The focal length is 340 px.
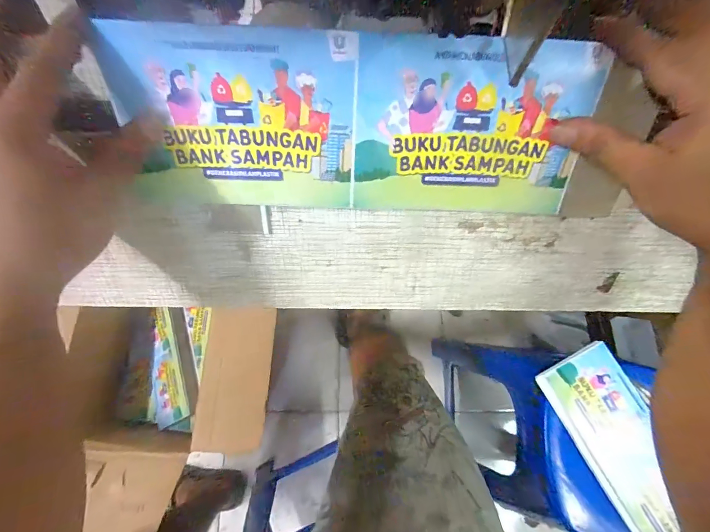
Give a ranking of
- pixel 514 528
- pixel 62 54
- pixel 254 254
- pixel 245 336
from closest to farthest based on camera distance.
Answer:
pixel 62 54, pixel 254 254, pixel 245 336, pixel 514 528

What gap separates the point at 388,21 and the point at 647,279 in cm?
29.9

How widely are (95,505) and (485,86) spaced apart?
792 mm

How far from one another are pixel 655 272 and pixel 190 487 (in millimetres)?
958

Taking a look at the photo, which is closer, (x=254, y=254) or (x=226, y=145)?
(x=226, y=145)

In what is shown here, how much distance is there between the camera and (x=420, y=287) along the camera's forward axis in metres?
0.300

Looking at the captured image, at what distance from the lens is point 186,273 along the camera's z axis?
289 millimetres

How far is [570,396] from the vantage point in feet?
1.677

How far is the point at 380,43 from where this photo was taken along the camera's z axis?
202mm

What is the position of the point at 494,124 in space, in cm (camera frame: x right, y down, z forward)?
(9.1, -9.2, 22.6)

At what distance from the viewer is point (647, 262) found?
29.6 cm

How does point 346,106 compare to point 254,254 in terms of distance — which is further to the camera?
point 254,254

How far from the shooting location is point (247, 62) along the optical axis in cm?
20.2

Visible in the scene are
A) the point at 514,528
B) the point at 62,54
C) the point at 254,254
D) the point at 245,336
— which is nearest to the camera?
the point at 62,54

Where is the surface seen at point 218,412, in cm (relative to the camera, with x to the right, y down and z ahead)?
(-24.2, 26.0, 60.9)

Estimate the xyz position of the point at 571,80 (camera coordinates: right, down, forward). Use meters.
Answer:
(0.133, -0.114, 0.214)

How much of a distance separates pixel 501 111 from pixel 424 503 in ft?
1.355

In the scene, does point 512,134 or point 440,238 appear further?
point 440,238

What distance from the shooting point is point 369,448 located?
17.81 inches

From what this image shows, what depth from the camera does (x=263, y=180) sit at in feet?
0.795

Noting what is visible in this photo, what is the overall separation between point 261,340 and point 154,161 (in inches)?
18.43

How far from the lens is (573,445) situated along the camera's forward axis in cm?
50.7

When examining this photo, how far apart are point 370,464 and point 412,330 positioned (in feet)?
2.049
